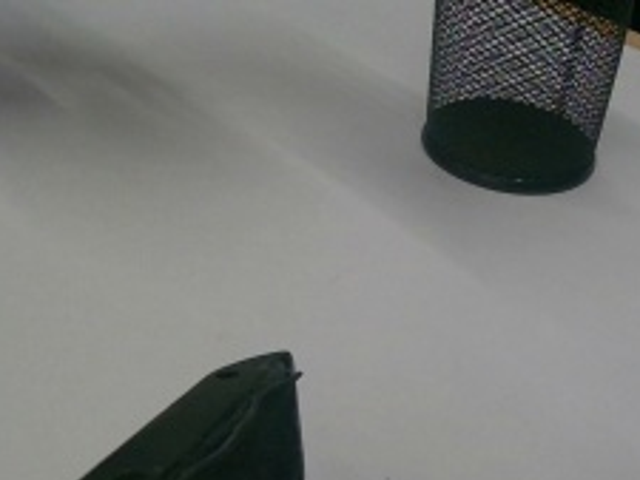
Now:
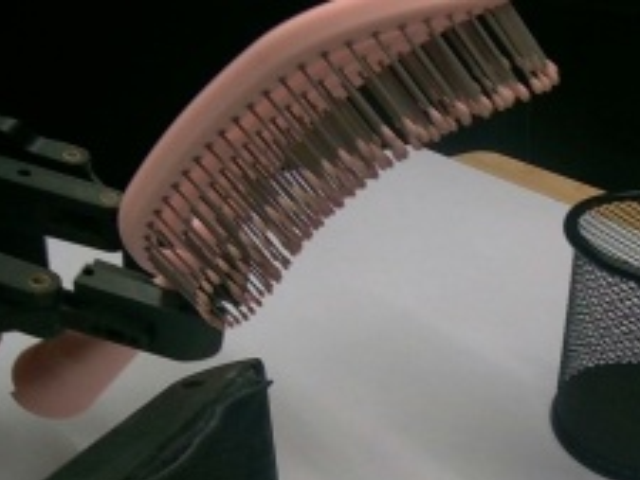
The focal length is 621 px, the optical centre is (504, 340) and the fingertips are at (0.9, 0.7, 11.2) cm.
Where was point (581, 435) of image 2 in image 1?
[451, 146]
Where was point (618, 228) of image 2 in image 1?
out of view
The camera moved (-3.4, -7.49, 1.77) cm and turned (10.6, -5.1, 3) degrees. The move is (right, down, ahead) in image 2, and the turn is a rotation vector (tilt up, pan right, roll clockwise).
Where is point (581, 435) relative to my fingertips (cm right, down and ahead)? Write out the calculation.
In image 1: (451, 146)
Lens distortion: small
Corrected for the turn = (451, 146) rotated by (-10.6, 5.1, -3) degrees = (501, 269)
Shift in y = 269 - 435 = -166 px
Pixels from centre = 269 - 340 = -71 px
Depth = (focal length × move down - pixels from centre × move ahead) / shift = (621 × (-7.49) - (-71) × 1.77) / (-166) = (-4651.29 - (-125.67)) / (-166) = -4525.62 / (-166) = 27.3 cm
Right of the camera = (x - centre x) × depth / focal length = (581 - 504) × 27.3 / 621 = 3.4 cm
Down from the camera = (y - centre y) × depth / focal length = (435 - 340) × 27.3 / 621 = 4.2 cm
Offset = (right, down, depth) - fingertips = (3.4, 4.2, 27.3) - (0.9, 0.7, 11.2) = (2.5, 3.5, 16.1) cm
Would the fingertips close on that exact spot? no
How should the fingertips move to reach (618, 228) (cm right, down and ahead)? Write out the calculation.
In image 1: out of view, so can't triangulate
Depth ≈ 27.3 cm
Right of the camera = (x - centre x) × depth / focal length = (618 - 504) × 27.3 / 621 = 5.0 cm
Down from the camera = (y - centre y) × depth / focal length = (228 - 340) × 27.3 / 621 = -4.9 cm
Offset = (right, down, depth) - fingertips = (5.0, -4.9, 27.3) - (0.9, 0.7, 11.2) = (4.1, -5.6, 16.1) cm
Would the fingertips close on that exact spot? no
